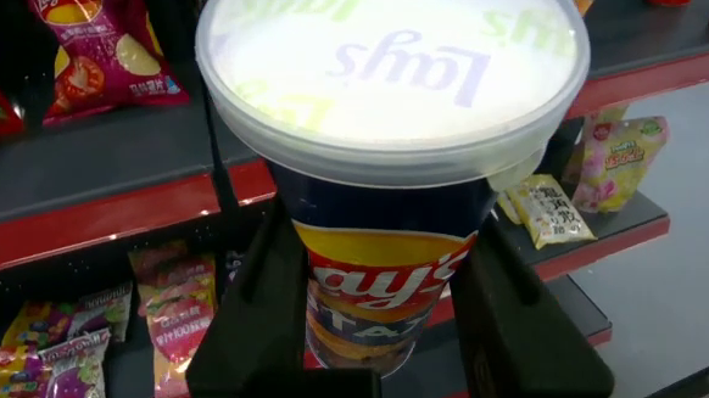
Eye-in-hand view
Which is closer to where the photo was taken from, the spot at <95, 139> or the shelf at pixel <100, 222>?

the shelf at pixel <100, 222>

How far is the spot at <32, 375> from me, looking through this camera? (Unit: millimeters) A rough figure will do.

634 mm

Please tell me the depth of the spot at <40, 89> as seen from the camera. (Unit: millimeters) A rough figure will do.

497 mm

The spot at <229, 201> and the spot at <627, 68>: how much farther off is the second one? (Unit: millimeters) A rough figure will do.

97 mm

